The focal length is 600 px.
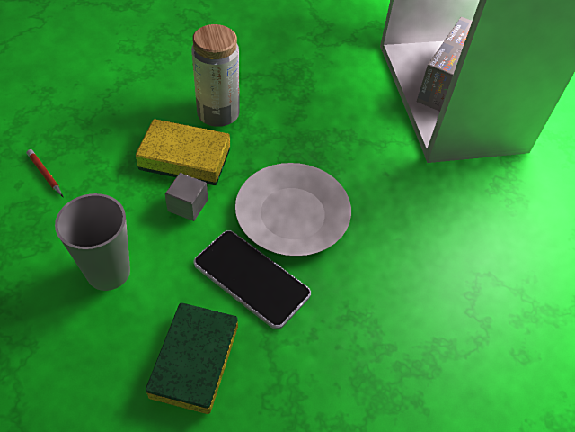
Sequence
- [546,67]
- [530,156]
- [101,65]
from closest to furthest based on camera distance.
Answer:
[546,67] → [530,156] → [101,65]

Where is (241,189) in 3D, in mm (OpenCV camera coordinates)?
(-62, -36, 810)

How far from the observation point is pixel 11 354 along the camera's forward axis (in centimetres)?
67.5

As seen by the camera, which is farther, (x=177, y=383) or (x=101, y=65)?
(x=101, y=65)

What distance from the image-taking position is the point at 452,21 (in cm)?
100.2

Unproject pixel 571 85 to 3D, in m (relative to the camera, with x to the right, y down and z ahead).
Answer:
(0.474, -0.218, 1.005)

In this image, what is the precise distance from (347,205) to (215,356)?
27.3cm

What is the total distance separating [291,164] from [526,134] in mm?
342

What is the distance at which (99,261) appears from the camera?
0.66m

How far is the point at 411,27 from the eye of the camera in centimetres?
99.8

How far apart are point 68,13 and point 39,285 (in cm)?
54.0

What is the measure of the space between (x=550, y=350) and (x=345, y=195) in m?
0.32

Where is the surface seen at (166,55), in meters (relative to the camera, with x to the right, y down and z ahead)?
(-0.199, -0.264, 0.992)

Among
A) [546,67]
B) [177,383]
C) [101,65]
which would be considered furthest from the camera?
[101,65]

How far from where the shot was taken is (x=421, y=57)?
1004mm

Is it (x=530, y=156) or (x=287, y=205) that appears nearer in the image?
(x=287, y=205)

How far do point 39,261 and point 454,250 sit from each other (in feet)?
1.73

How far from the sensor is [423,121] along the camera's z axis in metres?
0.91

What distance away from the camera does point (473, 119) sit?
82.2 cm

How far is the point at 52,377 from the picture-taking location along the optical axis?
66.2 centimetres

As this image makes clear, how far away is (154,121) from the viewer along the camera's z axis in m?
0.86

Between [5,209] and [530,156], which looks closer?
[5,209]

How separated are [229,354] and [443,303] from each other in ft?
0.88
